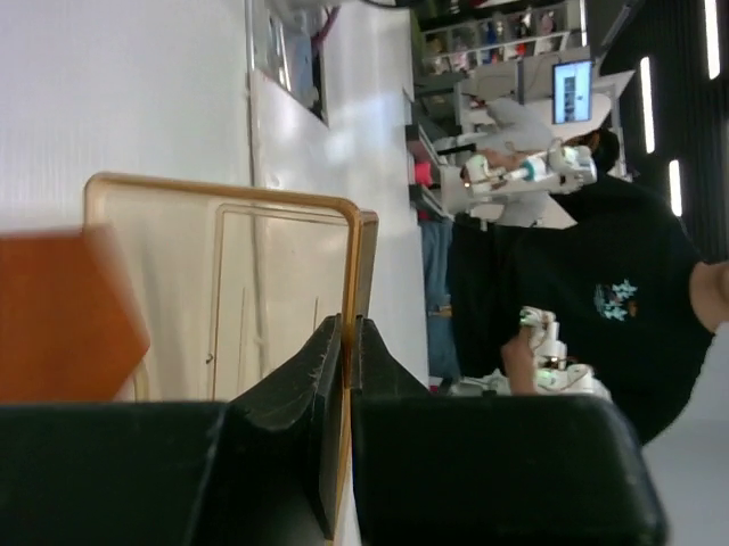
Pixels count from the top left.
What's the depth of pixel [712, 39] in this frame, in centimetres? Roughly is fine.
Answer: 317 cm
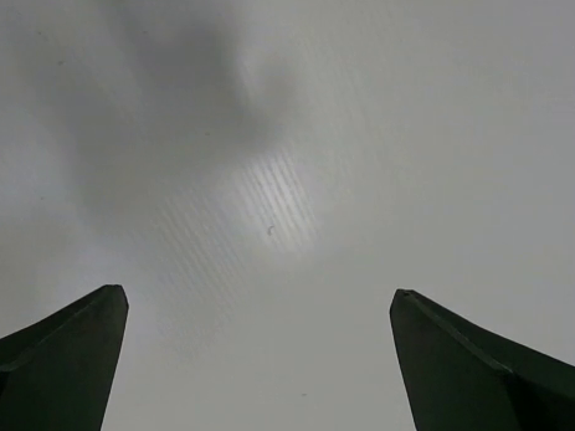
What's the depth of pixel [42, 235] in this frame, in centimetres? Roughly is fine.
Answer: 30 cm
